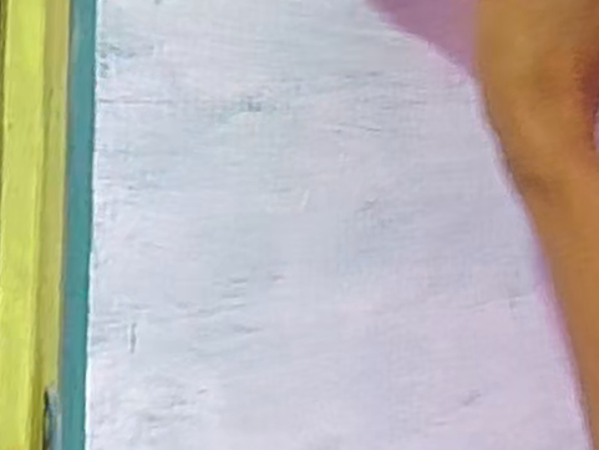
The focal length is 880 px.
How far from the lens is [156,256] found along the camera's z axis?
0.377 m

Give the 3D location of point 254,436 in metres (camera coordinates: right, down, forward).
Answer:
(-0.019, 0.094, 0.405)

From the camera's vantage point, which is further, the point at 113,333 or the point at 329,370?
the point at 329,370

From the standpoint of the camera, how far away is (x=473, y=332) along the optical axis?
472 millimetres

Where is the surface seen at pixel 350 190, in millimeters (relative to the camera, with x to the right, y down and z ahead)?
(24, -17, 424)

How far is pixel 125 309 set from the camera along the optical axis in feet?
1.217

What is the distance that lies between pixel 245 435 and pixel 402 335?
9.6 centimetres

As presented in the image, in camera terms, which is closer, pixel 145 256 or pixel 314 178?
pixel 145 256

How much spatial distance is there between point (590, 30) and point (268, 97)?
148mm

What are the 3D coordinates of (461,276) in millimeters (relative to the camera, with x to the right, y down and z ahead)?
(86, 27, 465)

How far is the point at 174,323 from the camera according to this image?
1.254ft

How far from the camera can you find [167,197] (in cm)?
37.7

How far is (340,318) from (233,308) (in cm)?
5.8

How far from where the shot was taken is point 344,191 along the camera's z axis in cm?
42.2

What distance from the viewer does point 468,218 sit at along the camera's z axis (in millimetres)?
459

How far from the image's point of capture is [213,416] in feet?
1.291

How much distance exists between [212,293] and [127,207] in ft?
0.174

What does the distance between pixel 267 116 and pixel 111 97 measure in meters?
0.071

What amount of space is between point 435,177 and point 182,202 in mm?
138

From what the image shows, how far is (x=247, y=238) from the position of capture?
0.396m
